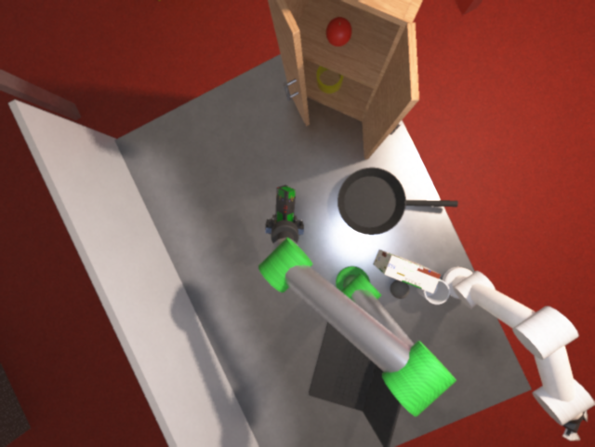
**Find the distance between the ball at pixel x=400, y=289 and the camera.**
44.7 inches

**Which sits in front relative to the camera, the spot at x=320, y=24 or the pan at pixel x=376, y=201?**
the spot at x=320, y=24

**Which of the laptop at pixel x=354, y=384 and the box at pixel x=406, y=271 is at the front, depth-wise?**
the box

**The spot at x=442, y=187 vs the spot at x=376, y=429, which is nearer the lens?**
the spot at x=376, y=429

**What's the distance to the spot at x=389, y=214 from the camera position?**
46.9 inches

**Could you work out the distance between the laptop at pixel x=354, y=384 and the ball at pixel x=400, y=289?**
15.6 inches

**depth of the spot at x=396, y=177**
45.2 inches

